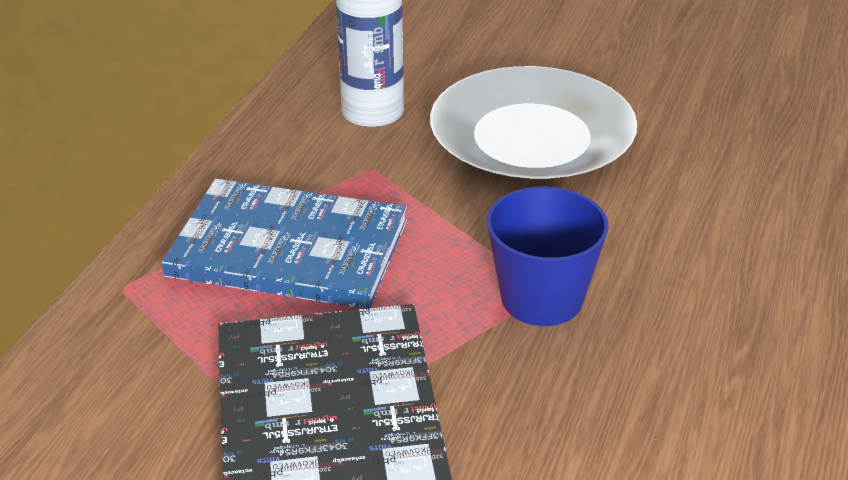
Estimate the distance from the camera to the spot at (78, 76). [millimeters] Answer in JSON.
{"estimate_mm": 3024}

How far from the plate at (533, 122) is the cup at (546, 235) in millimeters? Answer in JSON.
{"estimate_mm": 218}

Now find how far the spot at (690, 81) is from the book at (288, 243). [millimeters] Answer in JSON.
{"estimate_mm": 467}

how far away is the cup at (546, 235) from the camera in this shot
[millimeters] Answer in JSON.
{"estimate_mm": 1015}

